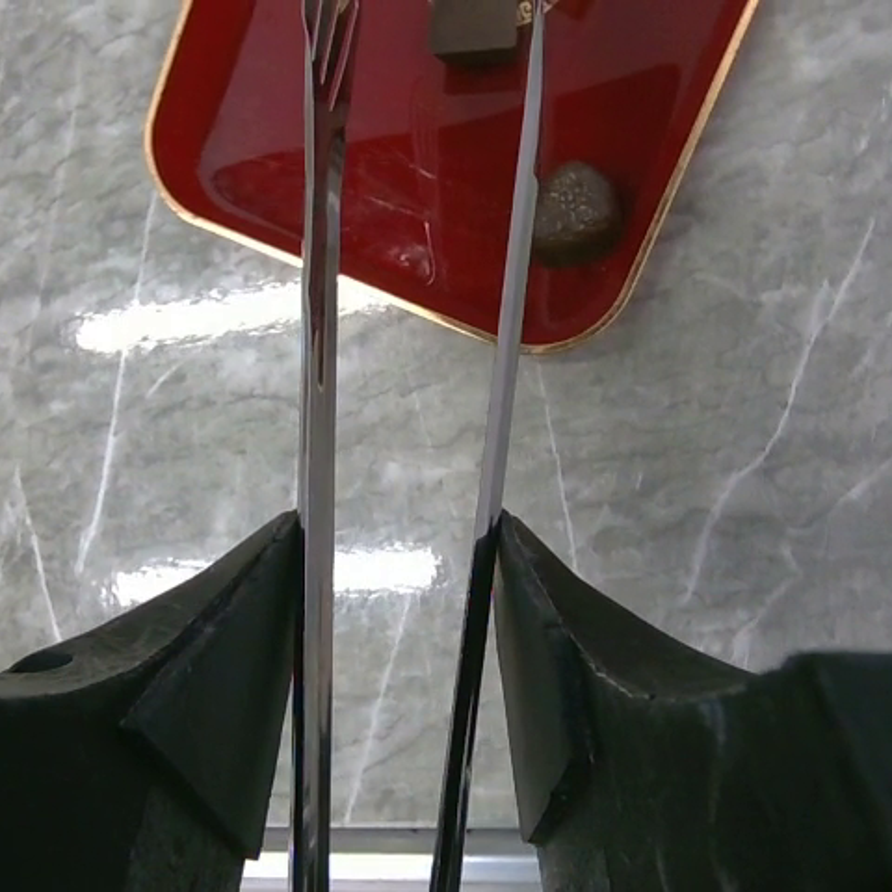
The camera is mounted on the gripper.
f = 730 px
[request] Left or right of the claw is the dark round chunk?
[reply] right
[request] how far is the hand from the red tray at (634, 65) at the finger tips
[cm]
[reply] 17.4
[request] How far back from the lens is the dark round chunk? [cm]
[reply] 22.0
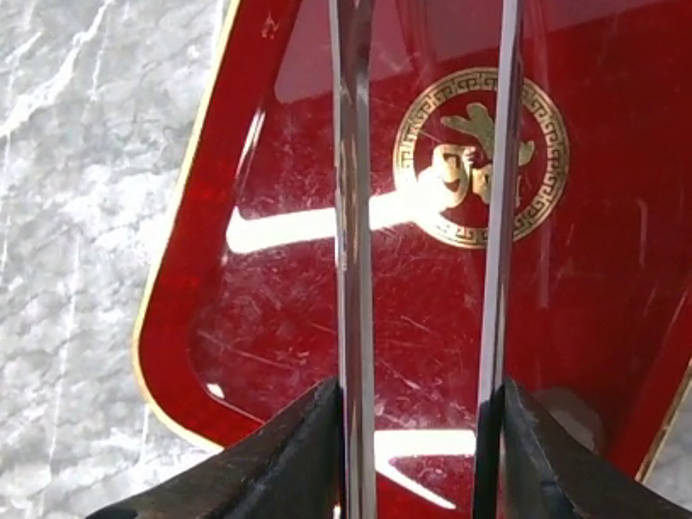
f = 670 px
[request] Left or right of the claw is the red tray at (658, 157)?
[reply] right
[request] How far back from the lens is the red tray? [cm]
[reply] 19.8
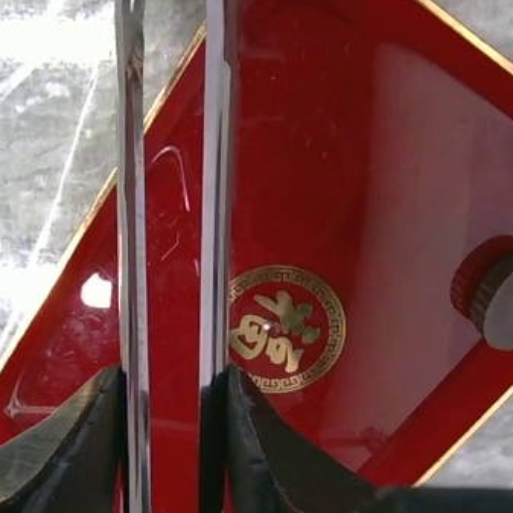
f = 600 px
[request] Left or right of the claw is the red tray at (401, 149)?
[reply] right
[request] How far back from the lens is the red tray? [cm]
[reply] 21.5
